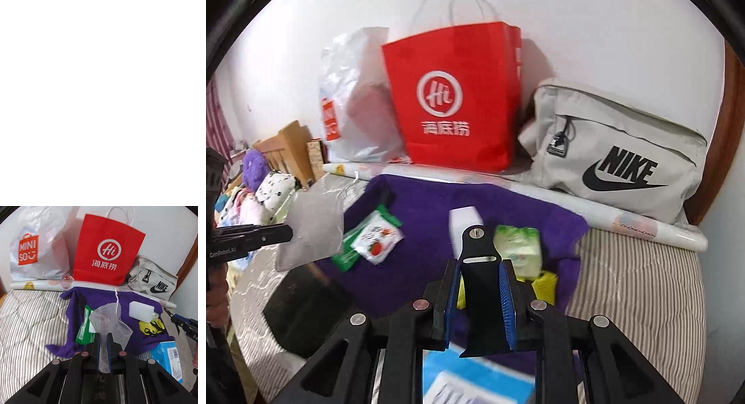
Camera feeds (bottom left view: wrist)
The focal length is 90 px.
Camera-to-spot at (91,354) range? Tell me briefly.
The spot at (91,354) is at a depth of 76 mm.
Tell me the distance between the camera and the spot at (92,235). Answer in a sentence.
In this image, the depth of the spot at (92,235) is roughly 246 mm.
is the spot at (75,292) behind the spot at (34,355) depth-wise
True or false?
True.
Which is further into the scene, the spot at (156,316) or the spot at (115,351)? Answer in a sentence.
Between the spot at (156,316) and the spot at (115,351), the greater distance from the camera belongs to the spot at (156,316).
